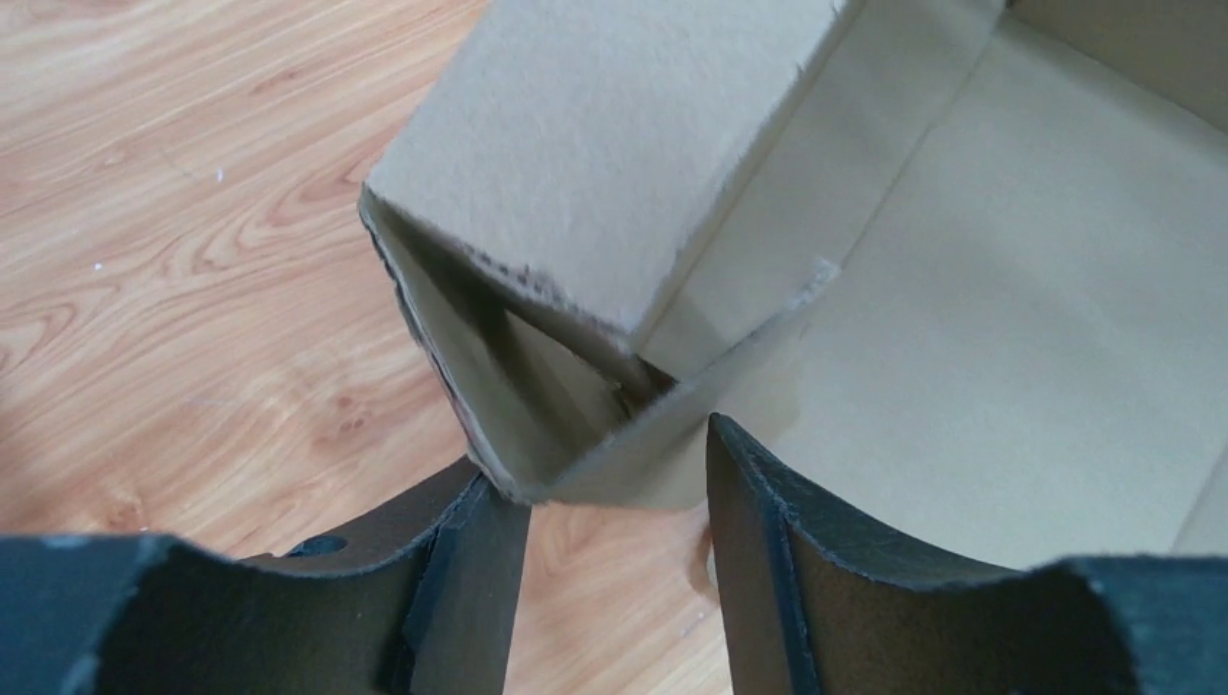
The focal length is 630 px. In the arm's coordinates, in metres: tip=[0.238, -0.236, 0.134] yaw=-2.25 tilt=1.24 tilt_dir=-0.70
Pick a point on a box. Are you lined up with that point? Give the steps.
Box: at (752, 239)
Going straight down, the gripper lands at: (619, 426)
Offset right in the picture ≈ 0.071 m
Offset up in the picture ≈ 0.122 m
Picture right, in the arm's axes = (cos(yaw), sin(yaw)) = (cos(-2.25), sin(-2.25)) = (-0.628, -0.778)
Picture up, in the arm's axes = (-sin(yaw), cos(yaw)) = (0.778, -0.628)
Move = offset right × picture right + offset up × picture up = 0.071 × (-0.628, -0.778) + 0.122 × (0.778, -0.628) = (0.050, -0.132) m
Target = tip + move = (0.238, -0.236) + (0.050, -0.132) = (0.288, -0.368) m
Length of the move = √(0.050² + (-0.132)²) = 0.141 m
Lined up (within 0.02 m)? 0.141 ≥ 0.02, so no
